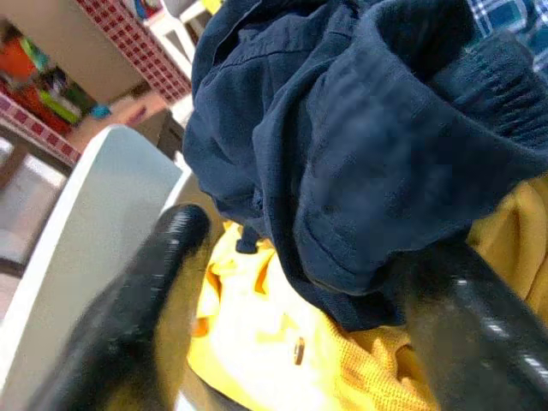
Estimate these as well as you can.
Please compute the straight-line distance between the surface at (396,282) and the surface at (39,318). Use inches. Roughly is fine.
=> It's about 11 inches.
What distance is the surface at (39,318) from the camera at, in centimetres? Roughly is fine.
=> Roughly 26 centimetres.
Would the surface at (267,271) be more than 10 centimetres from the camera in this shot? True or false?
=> true
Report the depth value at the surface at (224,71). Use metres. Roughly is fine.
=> I'd say 0.16 metres.
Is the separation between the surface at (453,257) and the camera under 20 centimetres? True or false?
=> true
